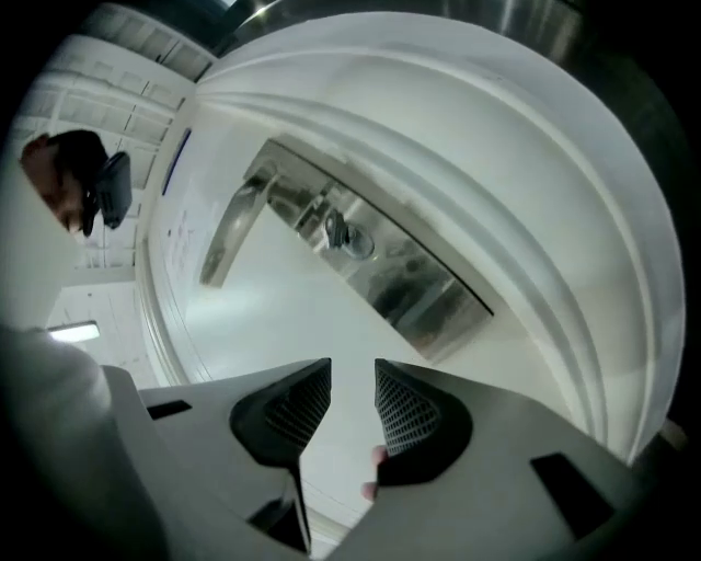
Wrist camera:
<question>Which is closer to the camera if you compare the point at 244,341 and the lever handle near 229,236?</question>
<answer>The nearer one is the lever handle near 229,236.</answer>
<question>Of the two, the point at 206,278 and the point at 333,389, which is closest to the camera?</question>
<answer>Pretty sure it's the point at 206,278.</answer>
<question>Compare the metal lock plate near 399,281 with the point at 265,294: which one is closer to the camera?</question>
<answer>The metal lock plate near 399,281 is closer.</answer>
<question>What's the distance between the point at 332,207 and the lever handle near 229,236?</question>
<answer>About 3.5 inches.</answer>
